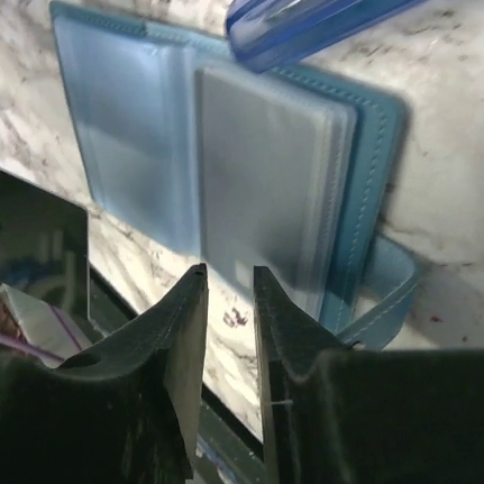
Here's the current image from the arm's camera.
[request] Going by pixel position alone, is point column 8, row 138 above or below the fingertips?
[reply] above
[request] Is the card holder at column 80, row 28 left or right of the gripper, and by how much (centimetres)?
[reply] left 5.7 cm
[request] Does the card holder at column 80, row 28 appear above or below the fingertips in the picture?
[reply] above
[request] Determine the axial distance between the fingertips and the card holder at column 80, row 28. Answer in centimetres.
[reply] 7.9 cm
